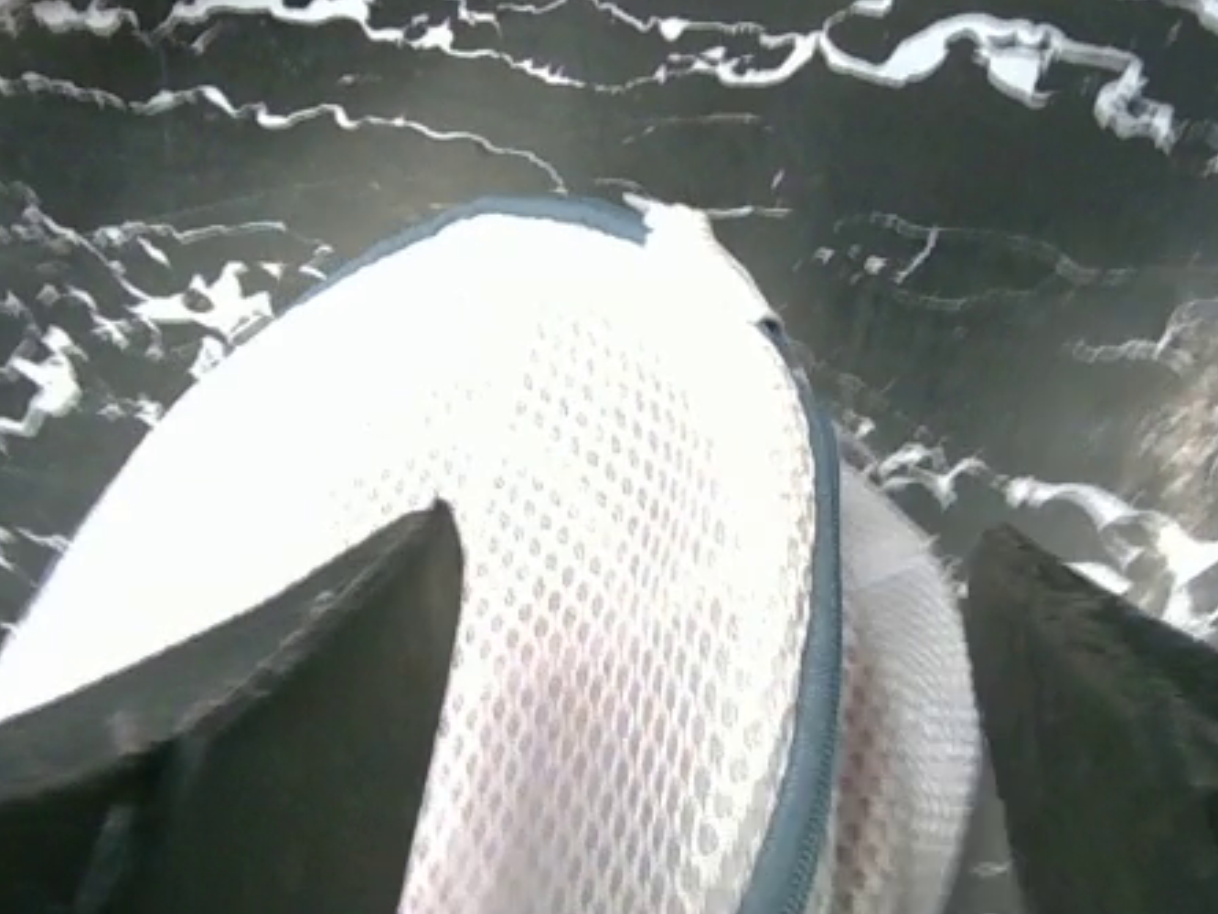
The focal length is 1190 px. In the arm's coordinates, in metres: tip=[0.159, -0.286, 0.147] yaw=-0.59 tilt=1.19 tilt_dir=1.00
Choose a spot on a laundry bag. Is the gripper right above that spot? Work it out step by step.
Laundry bag: at (706, 731)
Going straight down, the gripper lands at: (709, 557)
Offset right in the image ≈ 0.000 m
Offset up in the image ≈ -0.022 m
Image right, in the arm's axes = (cos(yaw), sin(yaw)) = (cos(-0.59), sin(-0.59)) = (0.831, -0.556)
Image up, in the arm's axes = (-sin(yaw), cos(yaw)) = (0.556, 0.831)
Move = offset right × image right + offset up × image up = 0.000 × (0.831, -0.556) + (-0.022) × (0.556, 0.831) = (-0.012, -0.018) m
Target = tip + move = (0.159, -0.286) + (-0.012, -0.018) = (0.147, -0.304) m
Length of the move = √((-0.012)² + (-0.018)²) = 0.022 m
Lined up (within 0.02 m)? 0.022 ≥ 0.02, so no
